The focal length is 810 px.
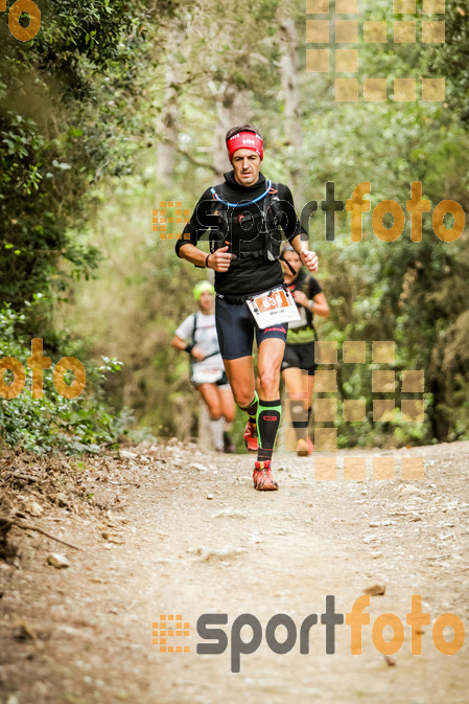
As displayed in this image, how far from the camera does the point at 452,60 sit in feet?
35.1

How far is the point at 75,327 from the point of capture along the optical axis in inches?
733

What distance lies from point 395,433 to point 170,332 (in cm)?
676

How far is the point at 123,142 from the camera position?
961 centimetres

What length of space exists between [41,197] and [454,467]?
4901 millimetres

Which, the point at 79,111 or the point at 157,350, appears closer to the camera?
the point at 79,111

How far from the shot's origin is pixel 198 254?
6326 millimetres

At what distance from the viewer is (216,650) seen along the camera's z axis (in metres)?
3.32

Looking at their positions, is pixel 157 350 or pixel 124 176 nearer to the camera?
pixel 124 176

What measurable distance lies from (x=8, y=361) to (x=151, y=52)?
4.70 m

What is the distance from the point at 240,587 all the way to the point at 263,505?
6.20 ft

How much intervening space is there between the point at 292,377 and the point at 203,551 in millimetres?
4960

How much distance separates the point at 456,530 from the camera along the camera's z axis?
531cm

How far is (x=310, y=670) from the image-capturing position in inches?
126

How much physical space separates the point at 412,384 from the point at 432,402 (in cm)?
81

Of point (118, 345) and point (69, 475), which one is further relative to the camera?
point (118, 345)

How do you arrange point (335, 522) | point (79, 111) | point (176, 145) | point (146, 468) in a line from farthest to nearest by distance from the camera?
point (176, 145), point (79, 111), point (146, 468), point (335, 522)

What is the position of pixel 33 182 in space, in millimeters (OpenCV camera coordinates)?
(-1865, -1572, 7578)

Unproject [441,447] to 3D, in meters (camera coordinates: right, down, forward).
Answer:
(2.49, 1.14, 9.72)

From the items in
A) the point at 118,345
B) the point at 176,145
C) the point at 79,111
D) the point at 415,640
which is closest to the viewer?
the point at 415,640

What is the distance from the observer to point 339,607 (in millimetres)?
3837

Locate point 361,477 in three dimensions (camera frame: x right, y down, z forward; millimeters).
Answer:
(1199, 1179, 7587)

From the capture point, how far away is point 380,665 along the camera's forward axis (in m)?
3.25
